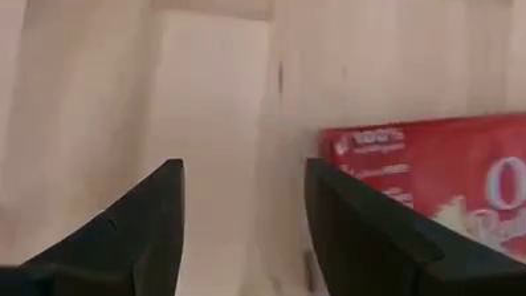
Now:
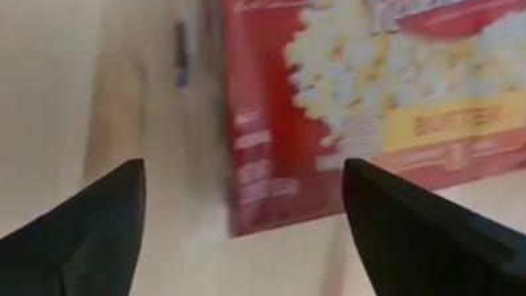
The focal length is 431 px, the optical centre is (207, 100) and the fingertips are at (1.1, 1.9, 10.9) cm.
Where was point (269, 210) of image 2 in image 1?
out of view
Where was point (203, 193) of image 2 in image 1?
out of view
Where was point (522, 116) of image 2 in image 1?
out of view
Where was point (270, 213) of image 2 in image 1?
out of view
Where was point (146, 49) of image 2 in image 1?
[278, 266]
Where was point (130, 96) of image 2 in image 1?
out of view
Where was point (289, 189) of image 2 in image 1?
out of view
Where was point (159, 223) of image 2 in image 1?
out of view
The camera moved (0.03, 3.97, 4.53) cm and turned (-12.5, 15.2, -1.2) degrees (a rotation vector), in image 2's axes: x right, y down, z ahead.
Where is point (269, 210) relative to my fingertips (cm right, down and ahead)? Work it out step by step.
Match in image 1: out of view, so can't triangulate
Estimated depth ~ 12.2 cm
Right of the camera = (x - centre x) * depth / focal length = (269 - 207) * 12.2 / 431 = 1.8 cm
Down from the camera = (y - centre y) * depth / focal length = (210 - 100) * 12.2 / 431 = 3.1 cm
Offset = (right, down, depth) - fingertips = (1.8, 3.1, 12.2) - (1.1, 1.9, 10.9) = (0.7, 1.2, 1.3) cm
Between the fingers? maybe
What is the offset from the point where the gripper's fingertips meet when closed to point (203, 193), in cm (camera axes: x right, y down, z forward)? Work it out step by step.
Match in image 1: out of view, so can't triangulate
Estimated depth ~ 12.5 cm
Right of the camera = (x - centre x) * depth / focal length = (203 - 207) * 12.5 / 431 = -0.1 cm
Down from the camera = (y - centre y) * depth / focal length = (193 - 100) * 12.5 / 431 = 2.7 cm
Offset = (right, down, depth) - fingertips = (-0.1, 2.7, 12.5) - (1.1, 1.9, 10.9) = (-1.2, 0.8, 1.6) cm
Between the fingers? maybe
